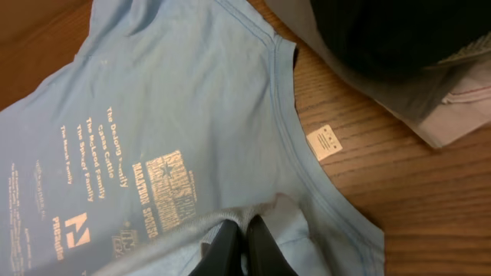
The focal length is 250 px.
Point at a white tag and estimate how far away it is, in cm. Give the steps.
Position in the image: (326, 142)
Edges: (316, 129), (331, 155)
Size in pixels = sqrt((331 - 316)^2 + (155 - 129)^2) = 30 px
Physical size: about 2.7 cm
Distance from the camera = focal length * physical size / size in pixels = 250 * 2.7 / 30 = 22.5 cm
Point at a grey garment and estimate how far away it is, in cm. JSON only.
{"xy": [453, 115], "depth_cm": 16.7}
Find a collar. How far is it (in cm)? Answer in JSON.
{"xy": [288, 115], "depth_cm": 23.9}
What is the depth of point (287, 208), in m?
0.221
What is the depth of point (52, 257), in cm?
32.8
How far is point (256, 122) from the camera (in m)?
0.250
